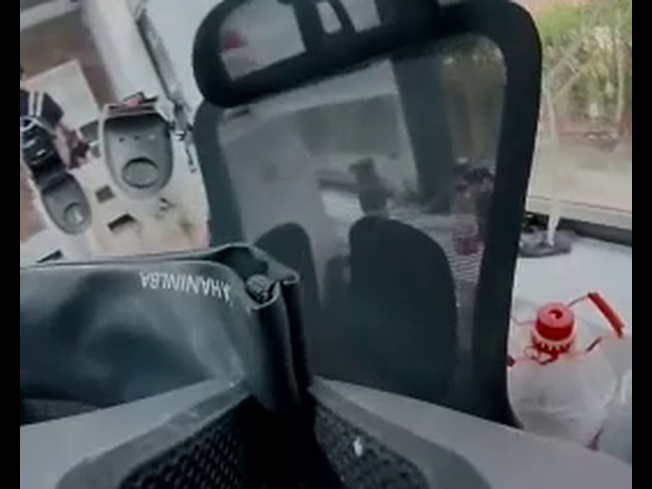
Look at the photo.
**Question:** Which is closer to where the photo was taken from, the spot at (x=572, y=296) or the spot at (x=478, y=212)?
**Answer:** spot at (x=478, y=212)

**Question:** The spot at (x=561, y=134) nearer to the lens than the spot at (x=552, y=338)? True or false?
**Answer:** False.

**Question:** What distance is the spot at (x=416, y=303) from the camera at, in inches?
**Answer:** 16

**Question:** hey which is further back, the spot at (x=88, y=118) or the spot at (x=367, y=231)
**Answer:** spot at (x=88, y=118)

